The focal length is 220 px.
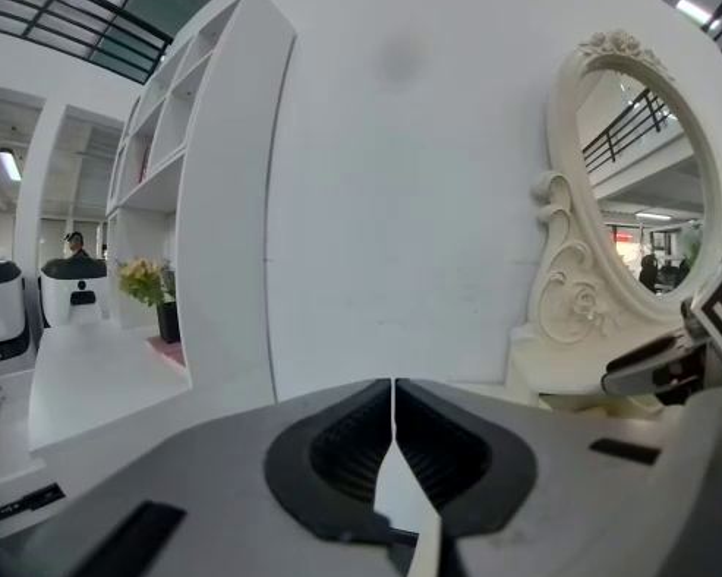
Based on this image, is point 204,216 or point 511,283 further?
point 204,216

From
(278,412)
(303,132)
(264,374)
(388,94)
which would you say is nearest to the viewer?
(278,412)

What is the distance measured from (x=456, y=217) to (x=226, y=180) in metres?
0.538

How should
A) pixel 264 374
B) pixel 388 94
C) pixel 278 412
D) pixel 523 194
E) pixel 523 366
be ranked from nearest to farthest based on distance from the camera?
pixel 278 412 → pixel 523 366 → pixel 523 194 → pixel 388 94 → pixel 264 374

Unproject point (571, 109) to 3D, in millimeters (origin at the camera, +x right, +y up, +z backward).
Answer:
(389, 335, -221)

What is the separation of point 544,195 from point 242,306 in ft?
2.359

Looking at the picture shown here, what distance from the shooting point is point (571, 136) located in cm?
23.5

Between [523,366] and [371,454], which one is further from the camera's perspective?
[523,366]

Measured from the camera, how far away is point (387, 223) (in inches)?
18.20

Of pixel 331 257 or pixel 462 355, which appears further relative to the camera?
pixel 331 257

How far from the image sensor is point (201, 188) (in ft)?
1.344

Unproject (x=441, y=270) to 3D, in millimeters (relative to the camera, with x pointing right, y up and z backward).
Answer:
(163, 36, -428)

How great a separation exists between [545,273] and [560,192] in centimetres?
14.8

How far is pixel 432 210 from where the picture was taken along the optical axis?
0.421 metres

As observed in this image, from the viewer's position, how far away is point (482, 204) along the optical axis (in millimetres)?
379

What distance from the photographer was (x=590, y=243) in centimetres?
25.5

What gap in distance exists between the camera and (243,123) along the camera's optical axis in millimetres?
467

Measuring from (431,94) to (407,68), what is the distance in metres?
0.116

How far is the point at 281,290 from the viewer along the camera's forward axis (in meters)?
0.594

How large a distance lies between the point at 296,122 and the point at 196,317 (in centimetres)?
57.3

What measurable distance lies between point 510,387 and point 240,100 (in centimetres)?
92.5

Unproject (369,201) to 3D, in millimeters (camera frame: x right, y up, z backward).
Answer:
(17, 196, -473)

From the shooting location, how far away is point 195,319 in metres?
0.431
